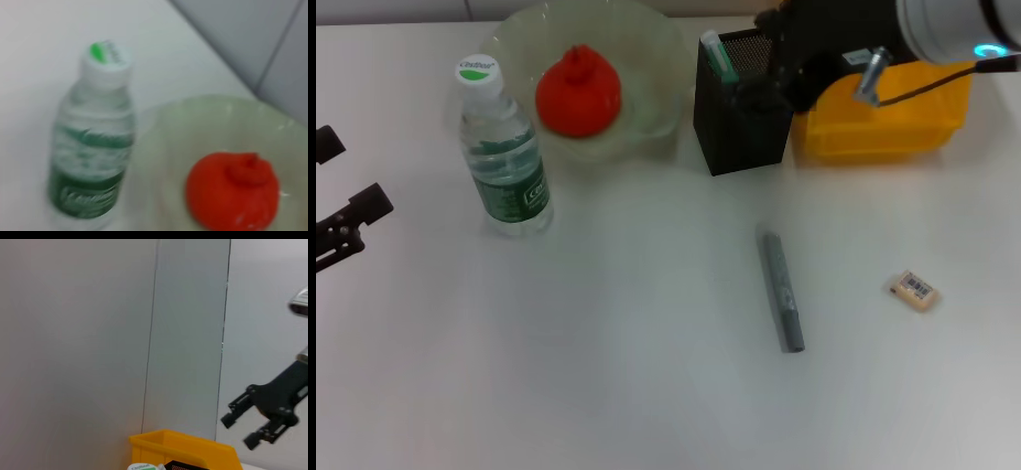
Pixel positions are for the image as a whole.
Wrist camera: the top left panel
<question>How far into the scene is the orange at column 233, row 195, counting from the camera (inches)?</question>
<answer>15.8 in</answer>
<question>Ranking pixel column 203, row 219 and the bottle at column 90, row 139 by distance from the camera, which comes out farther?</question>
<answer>pixel column 203, row 219</answer>
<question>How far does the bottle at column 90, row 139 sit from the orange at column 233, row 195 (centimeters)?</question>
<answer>14.8 cm</answer>
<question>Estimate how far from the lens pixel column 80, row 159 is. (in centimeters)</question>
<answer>33.3 cm</answer>
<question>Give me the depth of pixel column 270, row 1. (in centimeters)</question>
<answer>53.4 cm</answer>
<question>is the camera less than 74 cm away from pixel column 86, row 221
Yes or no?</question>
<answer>yes</answer>
